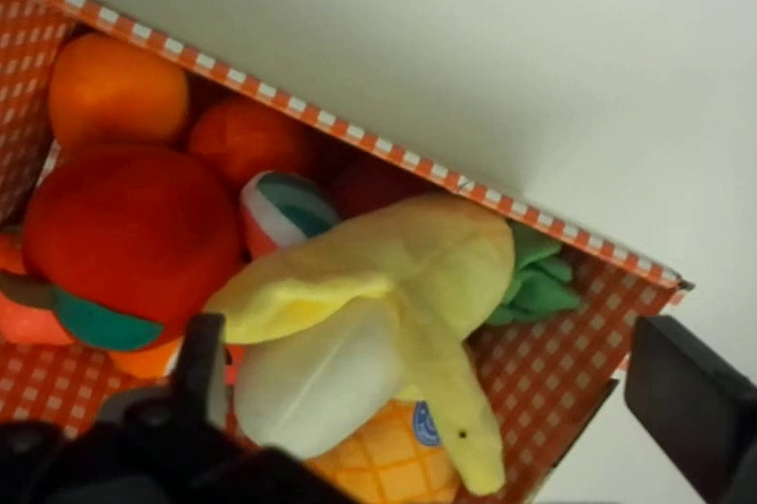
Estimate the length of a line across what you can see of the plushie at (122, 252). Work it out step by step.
True span ~ 7.8 cm
Endpoints: (69, 334), (187, 154)
Span in the image = sqrt((187 - 69)**2 + (334 - 154)**2) = 215 px
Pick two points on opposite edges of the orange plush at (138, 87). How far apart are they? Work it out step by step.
True span ~ 5.3 cm
Endpoints: (49, 95), (187, 84)
Span in the image = sqrt((187 - 49)**2 + (95 - 84)**2) = 138 px
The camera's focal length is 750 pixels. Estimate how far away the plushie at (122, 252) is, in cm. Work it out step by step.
Depth = focal length * true span / span in the image = 750 * 7.8 / 215 = 27.2 cm
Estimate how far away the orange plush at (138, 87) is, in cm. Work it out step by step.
Depth = focal length * true span / span in the image = 750 * 5.3 / 138 = 28.8 cm
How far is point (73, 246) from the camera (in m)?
0.25
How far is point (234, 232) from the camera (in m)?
0.29
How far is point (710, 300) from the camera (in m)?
0.40
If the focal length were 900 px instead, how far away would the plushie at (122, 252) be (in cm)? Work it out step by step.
Depth = focal length * true span / span in the image = 900 * 7.8 / 215 = 32.7 cm
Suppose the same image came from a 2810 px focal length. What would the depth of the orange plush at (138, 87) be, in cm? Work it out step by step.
Depth = focal length * true span / span in the image = 2810 * 5.3 / 138 = 107.9 cm
